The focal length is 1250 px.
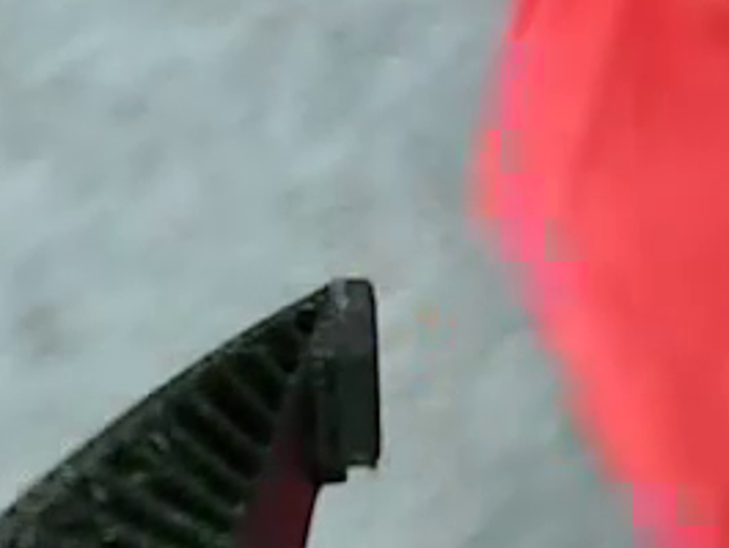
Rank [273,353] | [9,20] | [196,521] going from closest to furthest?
[196,521] < [273,353] < [9,20]

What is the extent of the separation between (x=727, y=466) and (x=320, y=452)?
0.124 meters

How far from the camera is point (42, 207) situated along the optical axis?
8.52 inches

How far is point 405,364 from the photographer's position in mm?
227

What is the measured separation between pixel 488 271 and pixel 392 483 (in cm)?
4.2

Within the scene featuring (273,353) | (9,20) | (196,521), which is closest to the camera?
(196,521)

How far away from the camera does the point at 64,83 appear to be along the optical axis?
212mm

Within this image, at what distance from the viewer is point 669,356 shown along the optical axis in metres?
0.223

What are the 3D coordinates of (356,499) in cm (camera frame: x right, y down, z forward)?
(-0.1, 4.0, 23.1)

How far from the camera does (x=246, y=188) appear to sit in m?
0.218

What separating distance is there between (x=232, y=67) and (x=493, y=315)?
0.064m

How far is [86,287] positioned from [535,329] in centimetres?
7.9

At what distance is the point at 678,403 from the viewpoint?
224 mm

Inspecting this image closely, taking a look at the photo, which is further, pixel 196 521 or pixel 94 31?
pixel 94 31

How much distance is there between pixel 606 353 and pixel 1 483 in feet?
0.353

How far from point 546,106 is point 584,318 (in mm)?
38

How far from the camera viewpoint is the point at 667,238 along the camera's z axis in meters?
0.221

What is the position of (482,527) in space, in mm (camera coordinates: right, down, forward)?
(22, 45, 234)

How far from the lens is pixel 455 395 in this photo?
22.8 centimetres

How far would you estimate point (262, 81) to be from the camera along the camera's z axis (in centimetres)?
21.4

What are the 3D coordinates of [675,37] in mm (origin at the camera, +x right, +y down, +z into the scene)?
(54, -41, 213)

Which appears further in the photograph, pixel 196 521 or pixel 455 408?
pixel 455 408
